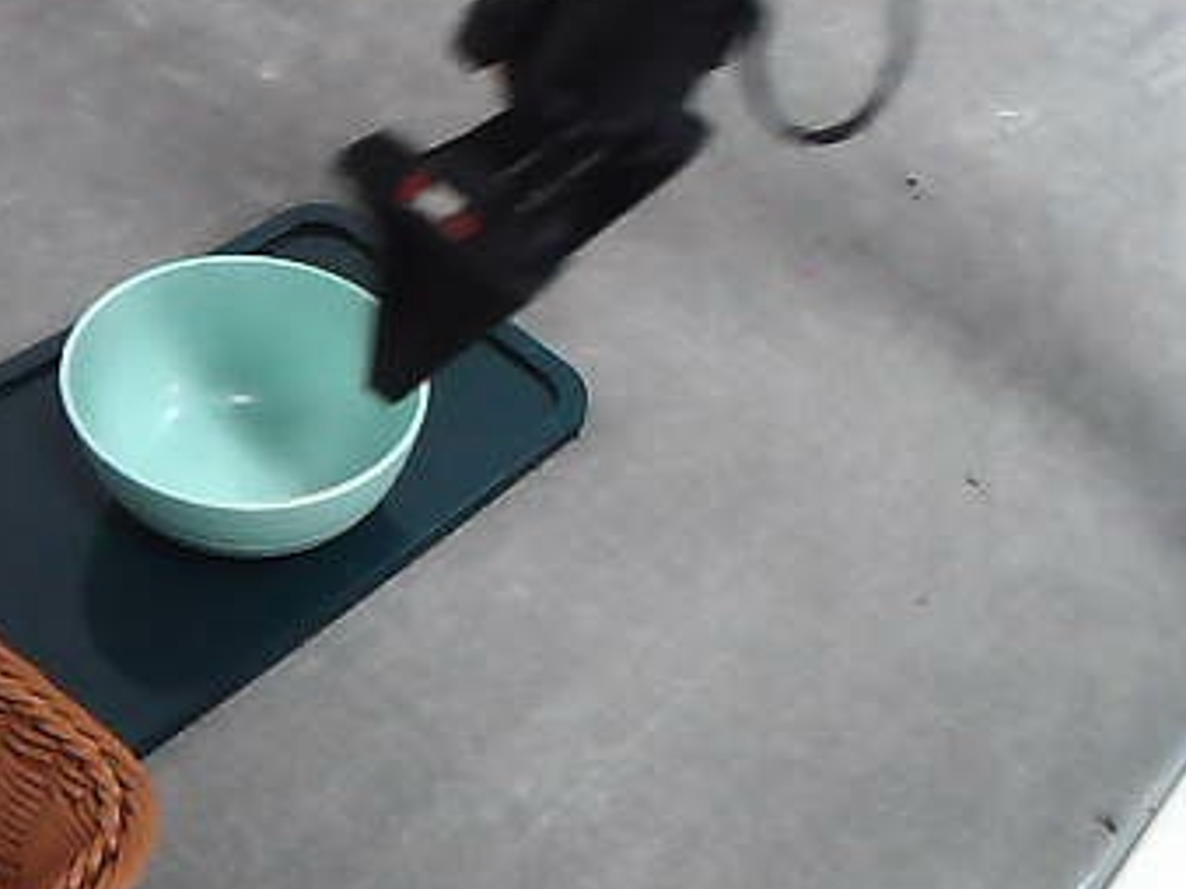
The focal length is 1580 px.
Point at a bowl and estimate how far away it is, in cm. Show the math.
Location: (229, 418)
Edge pixels: (162, 266), (328, 542)
Size in pixels = √((328 − 162)² + (542 − 266)²) = 322 px
Physical size ≈ 11.8 cm
Distance = focal length × physical size ÷ size in pixels = 1580 × 11.8 ÷ 322 = 57.9 cm
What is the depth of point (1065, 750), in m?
0.57
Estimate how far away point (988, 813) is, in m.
0.55
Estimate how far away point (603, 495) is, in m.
0.61
